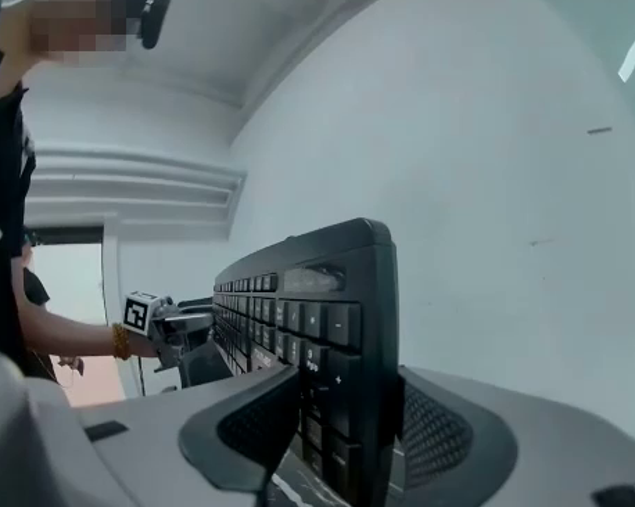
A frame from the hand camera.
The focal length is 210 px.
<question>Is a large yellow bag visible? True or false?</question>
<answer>false</answer>
<question>Between the spot at x=294, y=154 and the spot at x=196, y=316, which is at greater depth?</question>
<answer>spot at x=294, y=154</answer>
<question>Relative to the spot at x=330, y=369, how far back does the spot at x=534, y=214 sit? (in inches) Digits only.</question>
<answer>12.2</answer>
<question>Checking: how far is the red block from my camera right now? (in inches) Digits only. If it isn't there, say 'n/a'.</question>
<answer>n/a</answer>
